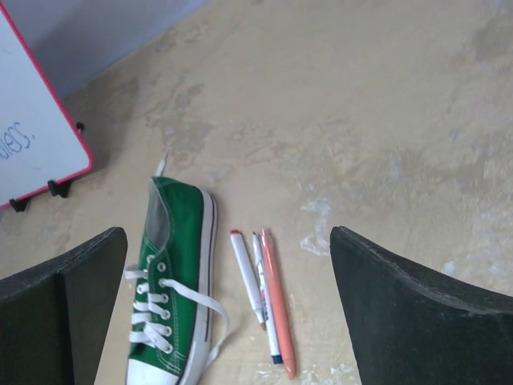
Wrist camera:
[INFO] TCP approach distance the white pen at x=235, y=234: 13cm
[INFO] required lateral move for the green canvas sneaker at x=171, y=358: left
[INFO] fingers to the green canvas sneaker at x=171, y=358 forward along the gripper's axis: 1cm
